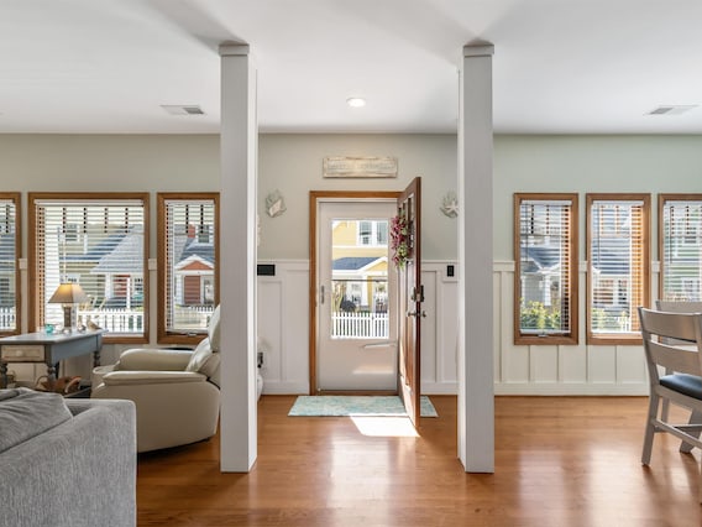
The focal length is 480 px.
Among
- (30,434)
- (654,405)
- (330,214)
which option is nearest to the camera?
(30,434)

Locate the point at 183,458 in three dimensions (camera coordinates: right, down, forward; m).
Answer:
(-1.10, 1.28, 3.17)

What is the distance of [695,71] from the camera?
331 cm

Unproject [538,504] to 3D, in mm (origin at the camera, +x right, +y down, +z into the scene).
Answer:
(981, 1260, 2548)

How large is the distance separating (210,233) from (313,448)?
95.5 inches

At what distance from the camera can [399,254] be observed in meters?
4.27

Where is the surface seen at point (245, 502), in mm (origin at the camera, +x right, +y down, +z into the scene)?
(-555, 1256, 2538)

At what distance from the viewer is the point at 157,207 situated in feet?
15.5

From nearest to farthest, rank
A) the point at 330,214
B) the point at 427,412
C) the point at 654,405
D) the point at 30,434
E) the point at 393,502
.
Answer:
the point at 30,434, the point at 393,502, the point at 654,405, the point at 427,412, the point at 330,214

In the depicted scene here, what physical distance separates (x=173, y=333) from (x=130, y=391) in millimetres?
1659

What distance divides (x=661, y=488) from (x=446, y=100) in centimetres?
297

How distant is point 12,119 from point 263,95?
2380 millimetres

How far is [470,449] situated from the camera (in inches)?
115

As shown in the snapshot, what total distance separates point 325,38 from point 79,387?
3.76m

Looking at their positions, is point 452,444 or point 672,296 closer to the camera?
point 452,444

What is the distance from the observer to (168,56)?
3.07 m

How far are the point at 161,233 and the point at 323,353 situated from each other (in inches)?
78.3

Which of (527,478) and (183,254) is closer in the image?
(527,478)

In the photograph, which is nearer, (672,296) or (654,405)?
(654,405)

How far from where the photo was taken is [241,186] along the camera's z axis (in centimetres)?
291

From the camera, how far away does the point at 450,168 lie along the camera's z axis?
482 centimetres

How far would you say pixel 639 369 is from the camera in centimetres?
477

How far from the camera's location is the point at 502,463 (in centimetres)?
307
